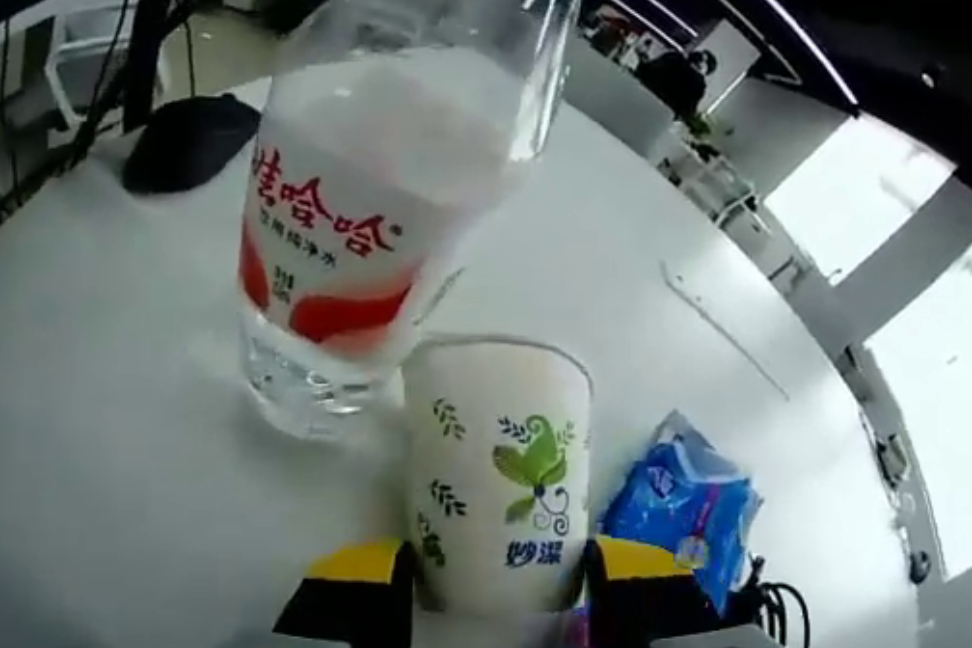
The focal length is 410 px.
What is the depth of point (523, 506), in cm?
9.0
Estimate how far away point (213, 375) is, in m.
0.126
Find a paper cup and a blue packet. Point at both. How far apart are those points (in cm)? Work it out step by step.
Paper cup: at (498, 405), depth ≈ 9.5 cm
Blue packet: at (687, 502), depth ≈ 18.7 cm
Gap across the image ≈ 11.5 cm
Depth gap = 18.7 - 9.5 = 9.2 cm
Straight-line distance = √(gap across the image² + depth gap²) = √(11.5² + 9.2²) = 14.7 cm
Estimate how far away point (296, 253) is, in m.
0.068
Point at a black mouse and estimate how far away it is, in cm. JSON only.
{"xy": [193, 135], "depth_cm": 13.7}
